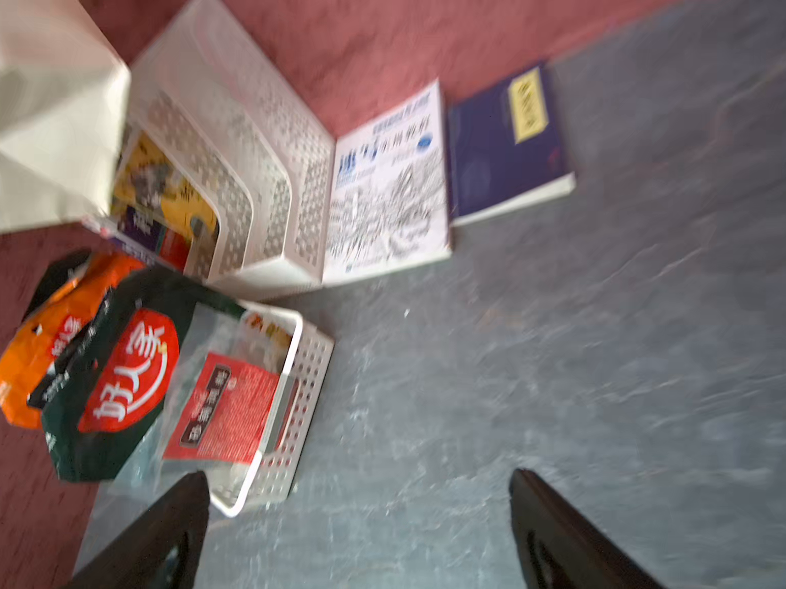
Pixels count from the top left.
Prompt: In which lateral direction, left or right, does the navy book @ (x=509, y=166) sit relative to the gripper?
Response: Right.

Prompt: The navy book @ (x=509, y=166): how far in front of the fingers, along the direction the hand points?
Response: 0.355 metres.

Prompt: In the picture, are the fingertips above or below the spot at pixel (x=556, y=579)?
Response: Above.

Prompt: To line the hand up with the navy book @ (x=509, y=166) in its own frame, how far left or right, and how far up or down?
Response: Right 0.177 metres, up 0.039 metres.

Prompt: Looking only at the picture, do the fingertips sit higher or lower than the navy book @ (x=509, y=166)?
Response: Lower.

